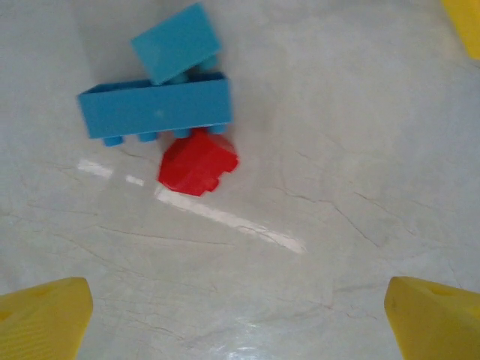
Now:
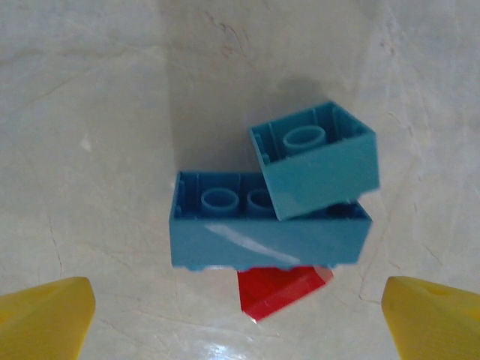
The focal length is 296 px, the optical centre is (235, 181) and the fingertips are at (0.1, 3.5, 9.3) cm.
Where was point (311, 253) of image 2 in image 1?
[193, 115]
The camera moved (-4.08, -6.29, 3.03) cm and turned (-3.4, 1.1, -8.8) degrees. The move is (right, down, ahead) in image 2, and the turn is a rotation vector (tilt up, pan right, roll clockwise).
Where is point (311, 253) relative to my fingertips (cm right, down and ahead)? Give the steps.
Match in image 1: (193, 115)
Lens distortion: small
With the camera's turn undone = (193, 115) rotated by (3.4, -1.1, 8.8) degrees = (199, 90)
Parallax in y = 90 - 253 = -163 px
Pixels from centre = 90 - 181 = -91 px
Depth = (focal length · move down - pixels from centre · move ahead) / parallax = (296 · (-6.29) - (-91) · 3.03) / (-163) = (-1861.84 - (-275.73)) / (-163) = -1586.11 / (-163) = 9.7 cm
Right of the camera = (x - centre x) · depth / focal length = (311 - 235) · 9.7 / 296 = 2.5 cm
Down from the camera = (y - centre y) · depth / focal length = (253 - 181) · 9.7 / 296 = 2.4 cm
From the fingertips = (right, down, depth) - fingertips = (2.5, 2.4, 9.7) - (0.1, 3.5, 9.3) = (2.4, -1.1, 0.4) cm
Between the fingers? maybe
